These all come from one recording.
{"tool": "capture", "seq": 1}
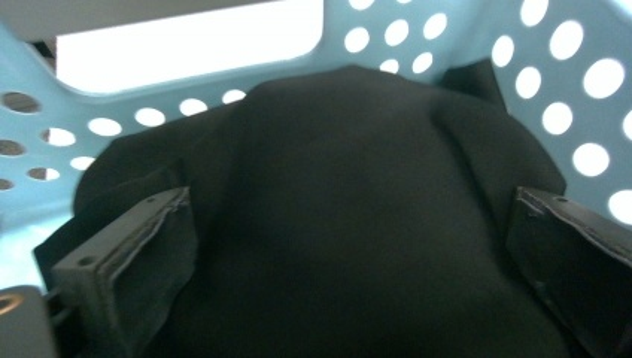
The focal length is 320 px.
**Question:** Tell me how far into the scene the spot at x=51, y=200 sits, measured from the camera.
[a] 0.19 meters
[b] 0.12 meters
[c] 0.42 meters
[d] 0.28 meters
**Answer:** [b]

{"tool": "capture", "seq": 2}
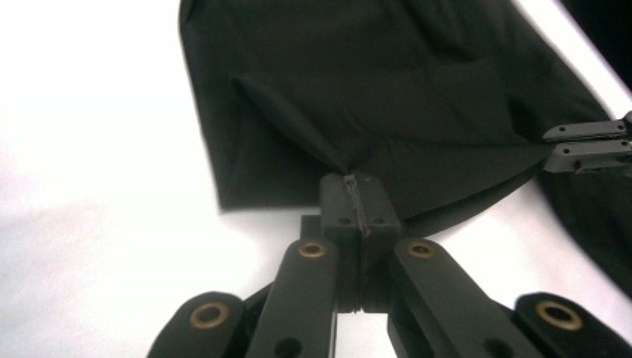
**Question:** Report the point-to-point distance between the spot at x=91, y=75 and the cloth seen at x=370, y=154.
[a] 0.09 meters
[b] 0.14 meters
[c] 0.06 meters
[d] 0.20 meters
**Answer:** [b]

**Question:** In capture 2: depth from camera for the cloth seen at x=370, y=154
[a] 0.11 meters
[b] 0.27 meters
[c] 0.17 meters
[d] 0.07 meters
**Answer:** [c]

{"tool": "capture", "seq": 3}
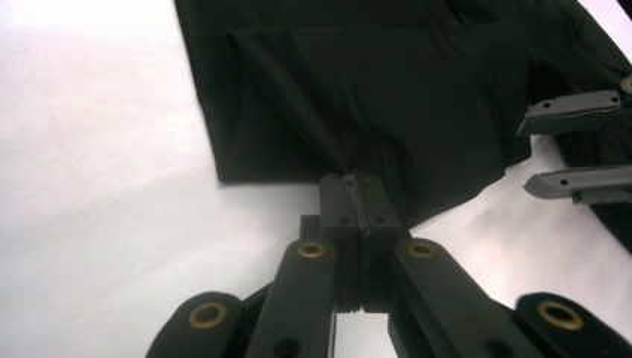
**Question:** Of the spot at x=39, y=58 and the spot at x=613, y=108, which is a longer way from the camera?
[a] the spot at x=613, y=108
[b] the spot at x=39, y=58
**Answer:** [a]

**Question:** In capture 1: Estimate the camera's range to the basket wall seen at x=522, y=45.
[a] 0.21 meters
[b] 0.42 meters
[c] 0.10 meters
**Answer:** [c]

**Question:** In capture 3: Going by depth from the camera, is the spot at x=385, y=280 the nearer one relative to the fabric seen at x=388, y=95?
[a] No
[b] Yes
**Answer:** [b]

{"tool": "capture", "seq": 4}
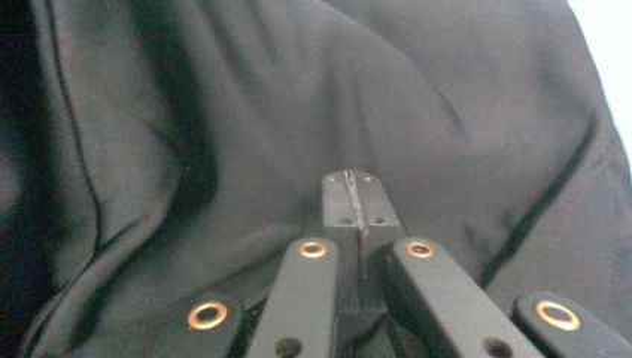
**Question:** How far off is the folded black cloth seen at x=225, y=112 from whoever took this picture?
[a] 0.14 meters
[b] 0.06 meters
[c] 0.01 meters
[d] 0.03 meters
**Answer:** [a]

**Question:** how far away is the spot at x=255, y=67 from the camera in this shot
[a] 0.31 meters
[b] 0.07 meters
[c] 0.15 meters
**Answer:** [c]

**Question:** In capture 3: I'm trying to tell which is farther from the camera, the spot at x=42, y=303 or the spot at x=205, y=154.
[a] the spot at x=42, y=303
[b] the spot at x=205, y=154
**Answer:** [b]

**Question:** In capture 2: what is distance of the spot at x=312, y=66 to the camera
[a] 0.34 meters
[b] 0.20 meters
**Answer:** [b]

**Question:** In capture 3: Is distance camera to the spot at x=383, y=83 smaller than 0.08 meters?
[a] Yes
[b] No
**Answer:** [b]

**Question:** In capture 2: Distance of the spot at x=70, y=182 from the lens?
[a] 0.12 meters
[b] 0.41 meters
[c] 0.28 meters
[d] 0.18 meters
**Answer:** [a]

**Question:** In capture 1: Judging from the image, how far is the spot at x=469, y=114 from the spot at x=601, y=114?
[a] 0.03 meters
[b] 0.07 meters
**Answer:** [a]

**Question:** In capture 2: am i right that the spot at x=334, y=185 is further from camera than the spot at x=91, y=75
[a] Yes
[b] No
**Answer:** [b]

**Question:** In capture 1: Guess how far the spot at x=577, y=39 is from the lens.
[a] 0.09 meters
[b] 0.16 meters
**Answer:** [a]

